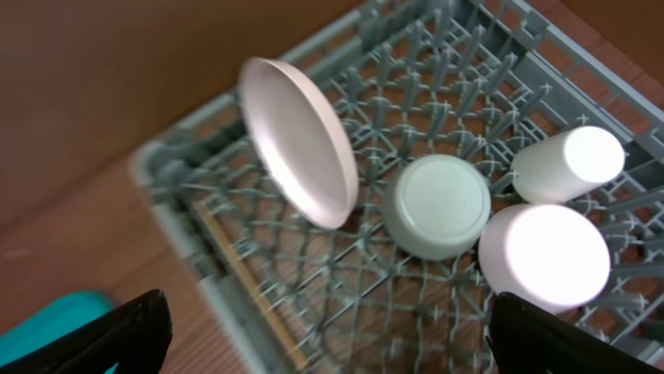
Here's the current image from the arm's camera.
Input: Is the small white cup located at <571, 164>'s width under 0.1 meters?
Output: Yes.
Input: what's the real distance the pale pinkish round dish located at <300, 140> to the round grey-rimmed bowl located at <441, 206>
Report lengths in m. Tell me briefly.
Output: About 0.16 meters apart.
Input: Depth reading at the round grey-rimmed bowl located at <441, 206> in m? Tell me briefly.
Output: Close to 0.34 meters.
